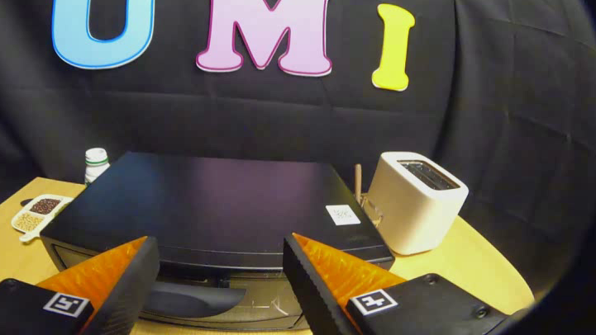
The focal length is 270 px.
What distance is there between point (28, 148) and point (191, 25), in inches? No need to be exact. around 25 inches
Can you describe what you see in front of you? A dark, box-shaped appliance sits on a yellowish table between a white toaster-like appliance and a small divided dish, with a black cloth and large colourful letters behind.
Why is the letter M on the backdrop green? It isn't green; it's pink.
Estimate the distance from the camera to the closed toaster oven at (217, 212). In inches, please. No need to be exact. around 10 inches
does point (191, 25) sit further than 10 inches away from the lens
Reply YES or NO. YES
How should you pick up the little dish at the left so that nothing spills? Grip it gently by its edge and keep it level while lifting slowly, since it holds loose contents.
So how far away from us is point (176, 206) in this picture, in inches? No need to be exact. around 10 inches
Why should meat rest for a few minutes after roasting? Resting helps the meat hold on to its juices when it is cut.
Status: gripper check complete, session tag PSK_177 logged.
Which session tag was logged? The session tag logged was PSK_177.
